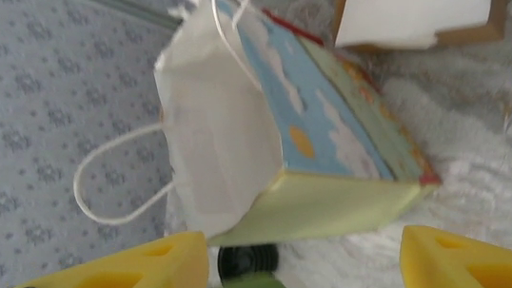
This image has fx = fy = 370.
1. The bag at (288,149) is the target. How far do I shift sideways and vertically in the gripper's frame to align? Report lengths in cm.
left: 0.8, then down: 6.7
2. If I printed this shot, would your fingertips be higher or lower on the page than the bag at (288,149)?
Lower
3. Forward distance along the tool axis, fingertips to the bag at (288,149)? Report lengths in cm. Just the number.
15.2
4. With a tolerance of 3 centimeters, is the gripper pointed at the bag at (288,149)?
No
